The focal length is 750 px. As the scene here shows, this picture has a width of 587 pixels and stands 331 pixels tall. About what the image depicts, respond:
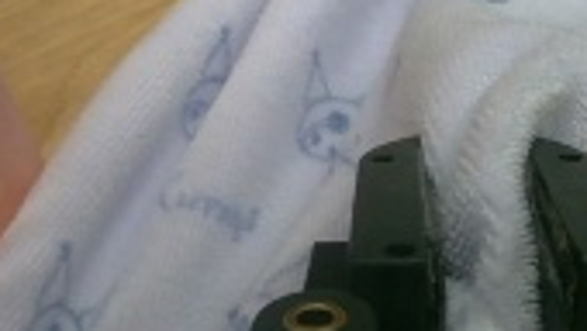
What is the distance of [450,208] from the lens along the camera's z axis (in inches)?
4.01

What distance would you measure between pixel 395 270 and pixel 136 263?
0.073m

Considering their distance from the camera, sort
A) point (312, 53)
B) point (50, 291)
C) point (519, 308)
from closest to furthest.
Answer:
point (519, 308), point (50, 291), point (312, 53)

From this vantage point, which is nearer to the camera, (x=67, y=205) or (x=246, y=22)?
(x=67, y=205)

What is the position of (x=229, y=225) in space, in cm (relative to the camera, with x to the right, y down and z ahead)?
(-1.2, 1.2, 14.6)

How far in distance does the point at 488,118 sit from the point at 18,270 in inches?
3.41

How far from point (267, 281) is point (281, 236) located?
0.036 feet

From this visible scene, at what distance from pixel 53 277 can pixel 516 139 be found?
0.272 feet

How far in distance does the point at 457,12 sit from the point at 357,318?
84 millimetres

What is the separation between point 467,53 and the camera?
0.122 meters

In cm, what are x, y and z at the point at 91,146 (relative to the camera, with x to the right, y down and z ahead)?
(-3.6, -0.3, 14.6)

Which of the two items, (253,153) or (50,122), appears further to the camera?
(50,122)

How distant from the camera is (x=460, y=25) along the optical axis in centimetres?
13.3

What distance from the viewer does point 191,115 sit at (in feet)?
0.532

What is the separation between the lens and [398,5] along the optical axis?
0.180 m

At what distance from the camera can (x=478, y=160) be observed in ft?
0.336

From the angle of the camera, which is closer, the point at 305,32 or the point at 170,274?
the point at 170,274

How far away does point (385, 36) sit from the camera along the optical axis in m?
0.175

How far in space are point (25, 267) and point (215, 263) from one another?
32mm

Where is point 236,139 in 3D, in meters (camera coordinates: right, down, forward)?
(-0.011, -0.005, 0.152)

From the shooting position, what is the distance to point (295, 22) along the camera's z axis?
166 millimetres

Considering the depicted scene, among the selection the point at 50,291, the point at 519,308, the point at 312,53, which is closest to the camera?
the point at 519,308

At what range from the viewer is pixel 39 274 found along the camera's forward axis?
0.459 ft
